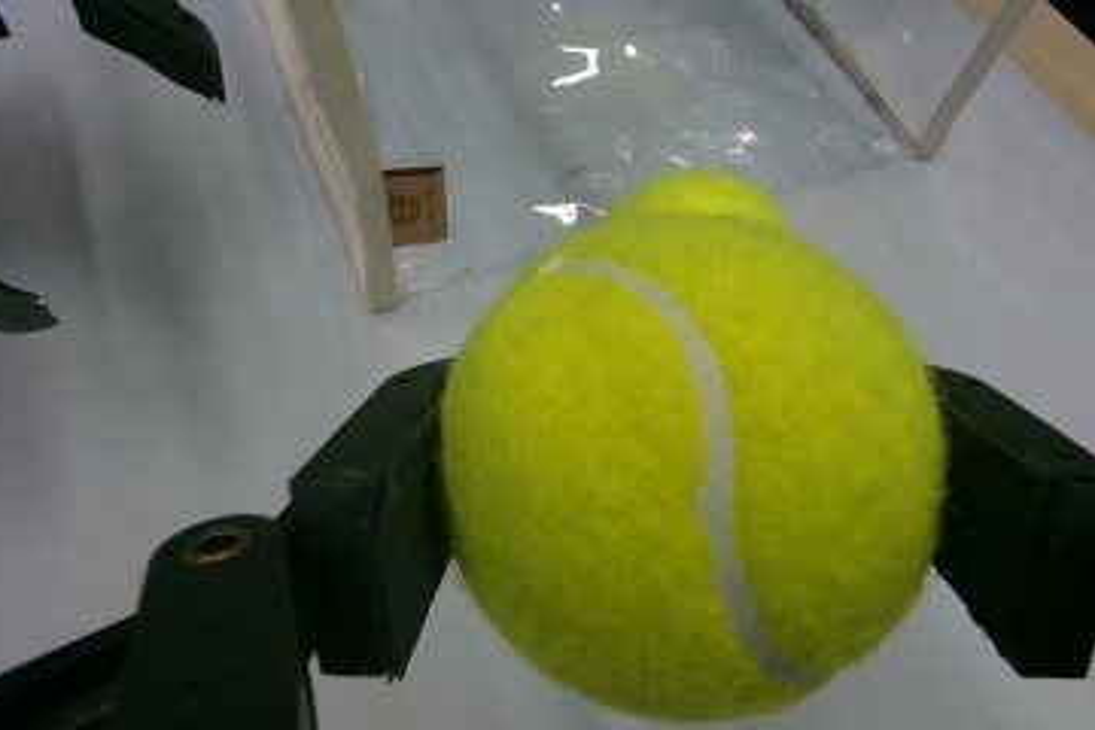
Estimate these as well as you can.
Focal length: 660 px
true width of the fuzzy yellow-green tennis ball seen at (691, 457) (millimeters): 56
distance from camera to the fuzzy yellow-green tennis ball seen at (691, 457) (millimeters): 64
